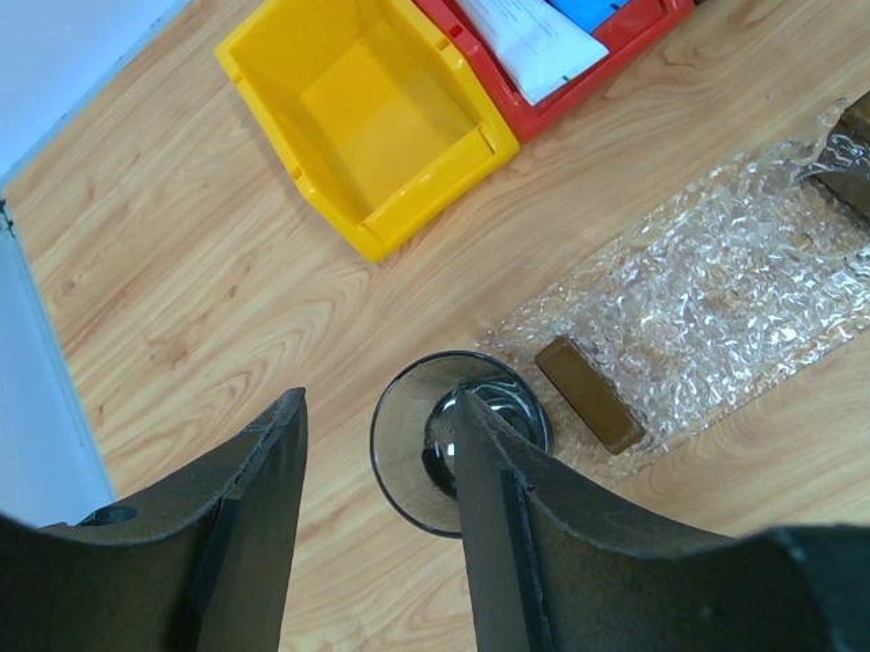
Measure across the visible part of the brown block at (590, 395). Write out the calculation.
True size ≈ 5.8 cm
Edges: (549, 345), (631, 445)
Size in the image = √((631 − 549)² + (445 − 345)²) = 129 px
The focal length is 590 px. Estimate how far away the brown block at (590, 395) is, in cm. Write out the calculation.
Distance = focal length × true size / size in the image = 590 × 5.8 / 129 = 26.5 cm
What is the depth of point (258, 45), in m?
0.405
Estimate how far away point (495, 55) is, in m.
0.357
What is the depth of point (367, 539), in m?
0.389
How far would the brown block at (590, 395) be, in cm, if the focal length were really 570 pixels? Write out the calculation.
Distance = focal length × true size / size in the image = 570 × 5.8 / 129 = 25.6 cm
